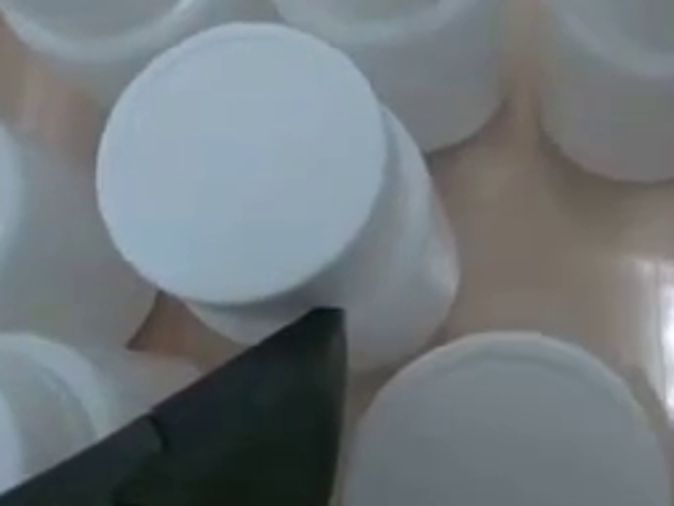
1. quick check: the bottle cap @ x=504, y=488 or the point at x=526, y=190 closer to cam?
the bottle cap @ x=504, y=488
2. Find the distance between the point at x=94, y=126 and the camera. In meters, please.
approximately 0.198 meters
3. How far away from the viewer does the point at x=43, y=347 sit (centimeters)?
approximately 12.2 centimeters
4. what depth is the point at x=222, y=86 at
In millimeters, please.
approximately 109 millimeters
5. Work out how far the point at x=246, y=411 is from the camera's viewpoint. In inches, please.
approximately 3.1 inches
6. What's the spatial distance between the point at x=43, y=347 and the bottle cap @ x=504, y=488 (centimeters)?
approximately 6.4 centimeters
